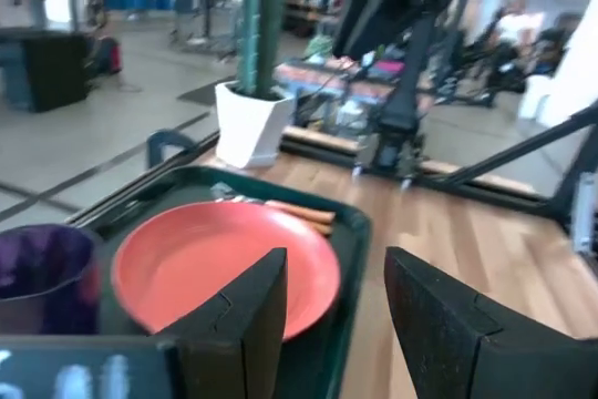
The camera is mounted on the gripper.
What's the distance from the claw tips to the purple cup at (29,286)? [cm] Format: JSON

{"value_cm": 31.3}

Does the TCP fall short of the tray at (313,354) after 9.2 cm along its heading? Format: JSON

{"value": true}

